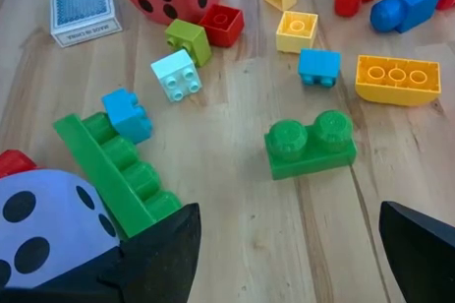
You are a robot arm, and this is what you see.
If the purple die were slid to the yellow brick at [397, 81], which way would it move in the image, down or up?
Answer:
up
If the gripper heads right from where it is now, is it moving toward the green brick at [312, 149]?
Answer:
yep
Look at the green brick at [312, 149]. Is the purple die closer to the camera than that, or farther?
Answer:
closer
